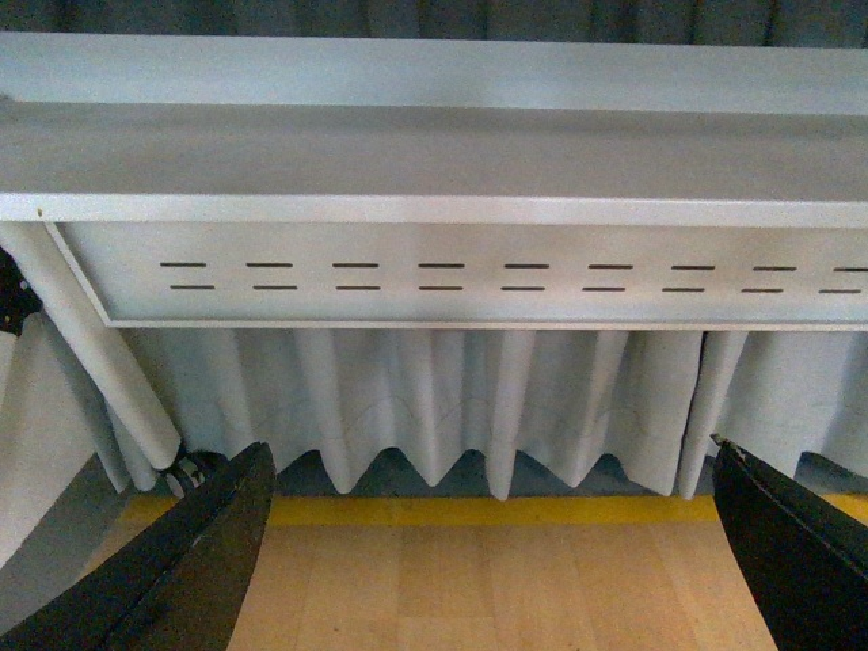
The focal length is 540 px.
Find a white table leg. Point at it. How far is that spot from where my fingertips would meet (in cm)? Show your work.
Where the fingertips would meet: pixel (481, 447), depth ≈ 10.2 cm
White table leg: pixel (95, 346), depth ≈ 57.3 cm
Forward = object depth − fingertip depth = 57.3 − 10.2 = 47.1 cm
Right of the fingertips ≈ -36.9 cm
Down from the fingertips ≈ -0.7 cm
Straight-line distance = √(forward² + right² + down²) = √(47.1² + (-36.9)² + (-0.7)²) = 59.8 cm
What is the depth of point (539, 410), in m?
0.788
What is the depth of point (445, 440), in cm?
76.4
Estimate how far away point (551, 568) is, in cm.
72.0
